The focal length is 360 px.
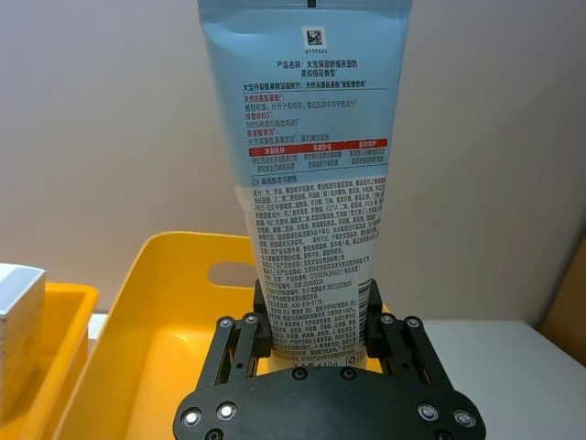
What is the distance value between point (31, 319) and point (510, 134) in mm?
532

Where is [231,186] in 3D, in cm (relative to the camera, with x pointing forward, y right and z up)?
(39.1, -6.9, 3.6)

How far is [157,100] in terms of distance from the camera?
34.4 cm

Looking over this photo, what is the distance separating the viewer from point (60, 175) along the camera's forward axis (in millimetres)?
349

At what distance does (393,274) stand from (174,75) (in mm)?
353

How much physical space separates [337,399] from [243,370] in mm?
36

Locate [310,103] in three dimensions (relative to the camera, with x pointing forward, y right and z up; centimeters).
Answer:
(12.6, 0.6, 4.1)

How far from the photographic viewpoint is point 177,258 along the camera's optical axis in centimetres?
36.7

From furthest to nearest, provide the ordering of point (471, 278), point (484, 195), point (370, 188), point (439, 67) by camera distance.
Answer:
point (471, 278), point (484, 195), point (439, 67), point (370, 188)

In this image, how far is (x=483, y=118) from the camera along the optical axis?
1.400 ft

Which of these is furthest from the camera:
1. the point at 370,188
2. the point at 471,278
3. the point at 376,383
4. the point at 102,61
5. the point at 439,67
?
the point at 471,278

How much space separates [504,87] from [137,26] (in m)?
0.400

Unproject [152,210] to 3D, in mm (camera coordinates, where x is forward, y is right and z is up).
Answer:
(381, -151, 10)

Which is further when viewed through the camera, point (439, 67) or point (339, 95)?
point (439, 67)

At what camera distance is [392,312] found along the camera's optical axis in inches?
19.91

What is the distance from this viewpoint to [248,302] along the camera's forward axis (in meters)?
0.403

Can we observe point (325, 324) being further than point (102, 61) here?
No

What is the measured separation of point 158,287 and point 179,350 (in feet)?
0.234

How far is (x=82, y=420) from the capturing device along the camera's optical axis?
0.609 feet

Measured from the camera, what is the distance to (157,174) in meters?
0.369

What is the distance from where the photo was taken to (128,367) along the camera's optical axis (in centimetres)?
28.2

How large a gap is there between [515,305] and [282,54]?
0.585 metres

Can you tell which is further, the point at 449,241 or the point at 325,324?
the point at 449,241
